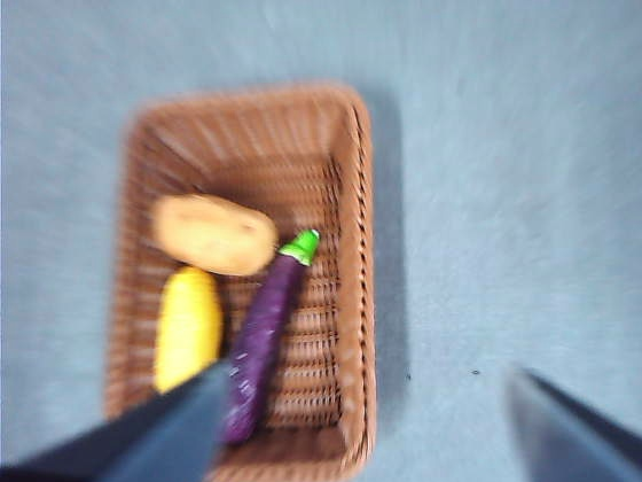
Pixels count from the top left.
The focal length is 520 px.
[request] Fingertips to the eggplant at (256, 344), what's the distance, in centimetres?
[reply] 25.3 centimetres
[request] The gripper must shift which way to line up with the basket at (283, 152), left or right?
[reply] left
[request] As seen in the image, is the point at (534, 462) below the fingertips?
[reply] yes
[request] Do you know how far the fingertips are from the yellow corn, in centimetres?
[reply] 28.3 centimetres
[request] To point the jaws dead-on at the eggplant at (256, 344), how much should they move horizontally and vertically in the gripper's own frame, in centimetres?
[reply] left 8.5 centimetres, down 10.9 centimetres
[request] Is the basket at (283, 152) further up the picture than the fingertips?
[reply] yes
